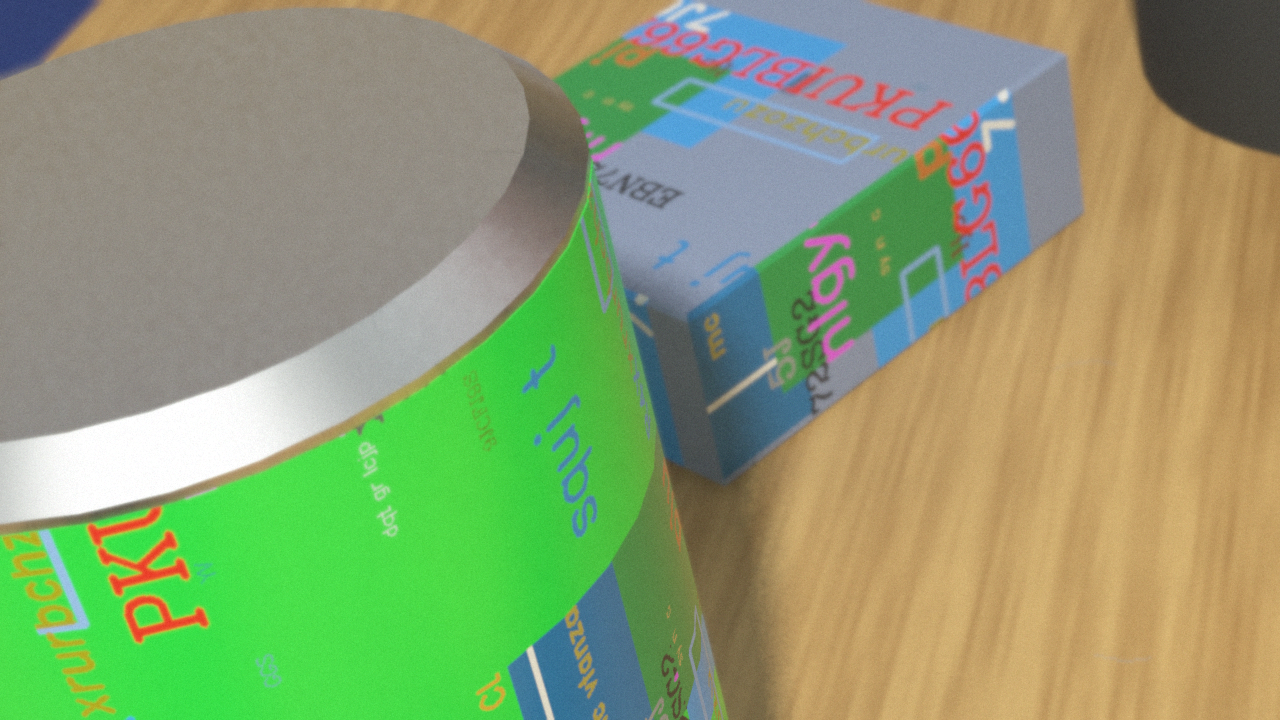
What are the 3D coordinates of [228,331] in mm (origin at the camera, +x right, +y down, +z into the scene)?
(-30, -2, 168)

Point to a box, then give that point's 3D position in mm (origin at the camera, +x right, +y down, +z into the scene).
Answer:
(810, 198), at (24, -23, 326)

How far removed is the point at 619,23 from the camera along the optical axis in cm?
45.3

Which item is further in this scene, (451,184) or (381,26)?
(381,26)

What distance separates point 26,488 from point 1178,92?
25.9cm

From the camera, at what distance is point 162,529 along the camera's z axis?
16.1 centimetres

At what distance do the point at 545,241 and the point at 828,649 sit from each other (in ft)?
0.421

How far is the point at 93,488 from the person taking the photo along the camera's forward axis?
6.31 inches

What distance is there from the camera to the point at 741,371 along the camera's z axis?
0.318m

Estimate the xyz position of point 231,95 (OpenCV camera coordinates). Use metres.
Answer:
(-0.035, -0.023, 0.201)

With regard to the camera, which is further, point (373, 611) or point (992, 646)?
point (992, 646)

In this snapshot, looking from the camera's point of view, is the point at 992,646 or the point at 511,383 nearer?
the point at 511,383

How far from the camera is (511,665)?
0.593 ft

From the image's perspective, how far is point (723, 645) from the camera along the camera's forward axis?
29.7 centimetres

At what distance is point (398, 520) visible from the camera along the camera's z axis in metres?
0.169

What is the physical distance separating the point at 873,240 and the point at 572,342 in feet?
0.508

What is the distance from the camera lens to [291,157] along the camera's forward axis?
0.189m

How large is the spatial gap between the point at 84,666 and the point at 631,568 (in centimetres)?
4.7
